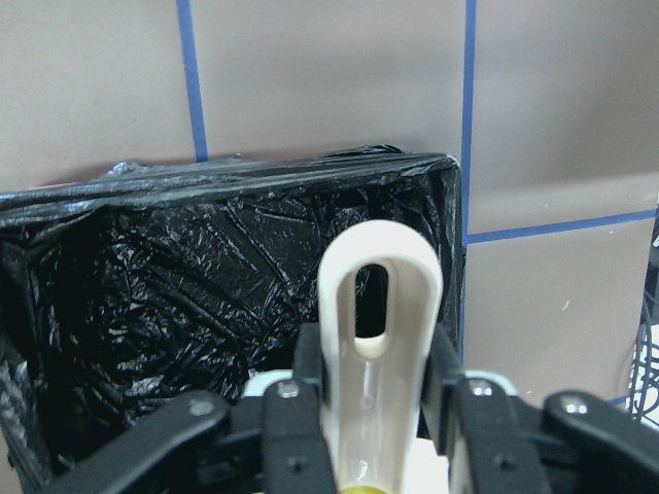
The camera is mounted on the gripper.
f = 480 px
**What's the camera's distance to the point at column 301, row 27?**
about 402 millimetres

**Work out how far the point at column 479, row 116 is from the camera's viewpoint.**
about 461 millimetres

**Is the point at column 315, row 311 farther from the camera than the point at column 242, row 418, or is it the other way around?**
the point at column 315, row 311

